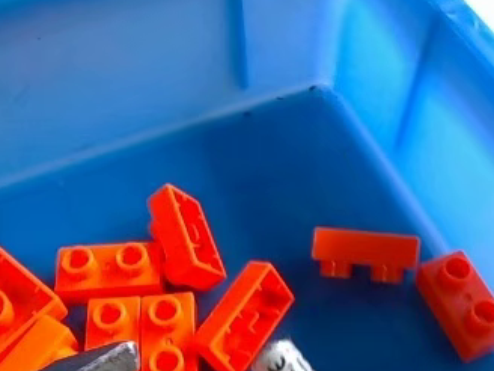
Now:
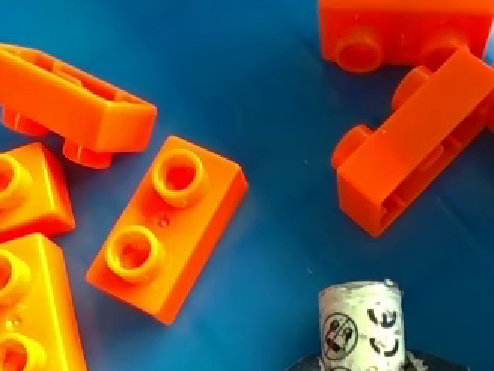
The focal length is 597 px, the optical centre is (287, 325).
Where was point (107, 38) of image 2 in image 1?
[210, 194]
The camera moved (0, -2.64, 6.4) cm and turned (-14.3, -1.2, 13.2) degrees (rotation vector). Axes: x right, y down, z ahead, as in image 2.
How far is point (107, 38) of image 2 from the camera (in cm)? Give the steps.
Match in image 1: (210, 194)
Lens distortion: small
With the camera's turn undone = (210, 194) rotated by (14.3, 1.2, -13.2) degrees = (168, 50)
Parallax in x = 168 - 107 = 61 px
Pixels from centre = 168 - 287 = -119 px
Depth = (focal length * move right - pixels from centre * move ahead) / parallax = (597 * 0 - (-119) * 6.4) / 61 = (0 - (-761.6)) / 61 = 761.6 / 61 = 12.5 cm
